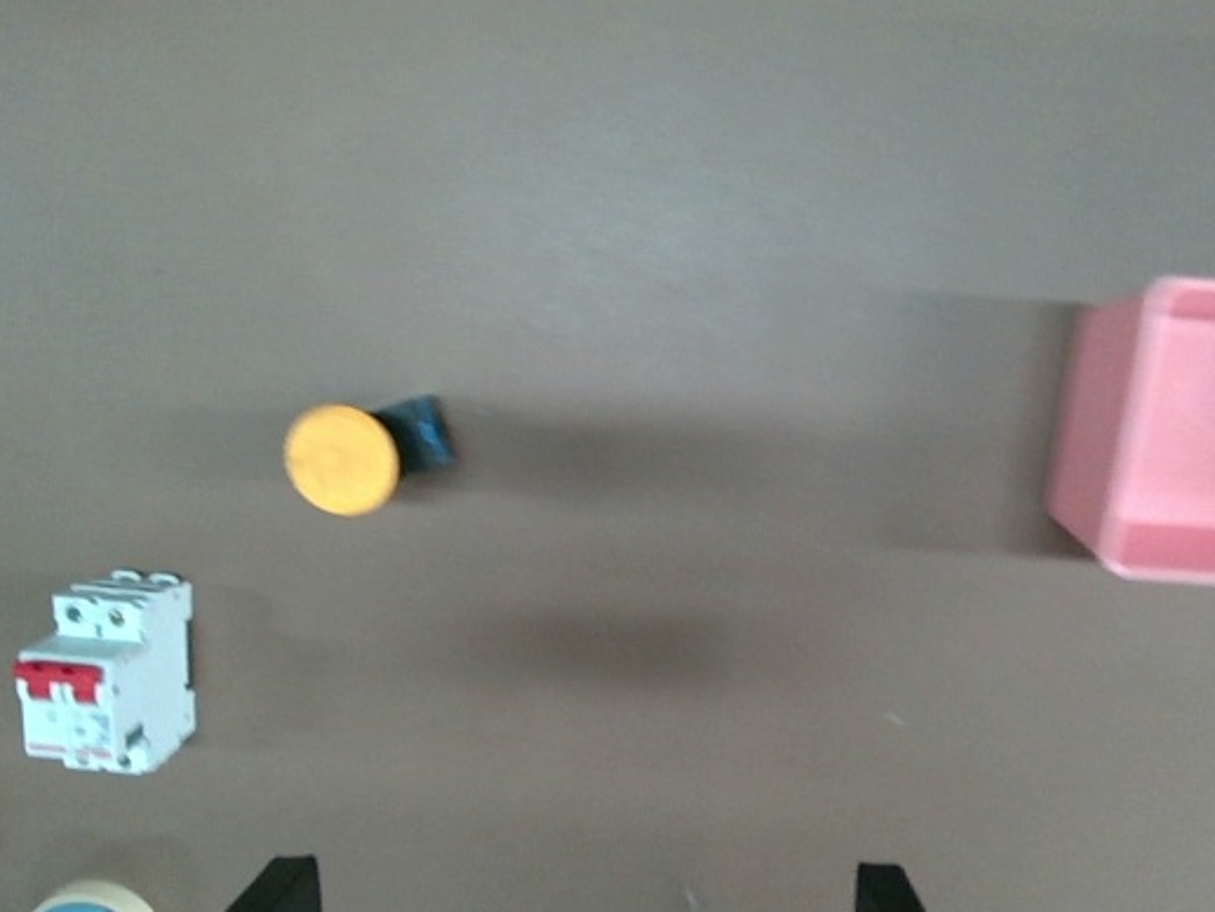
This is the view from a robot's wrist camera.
Could a parallel gripper set to 3.5 inches close around the yellow button near (339, 447)?
A. Yes B. No
A
Distance of the yellow button near (339, 447) from the lens?
A. 6.4 inches B. 12.5 inches
B
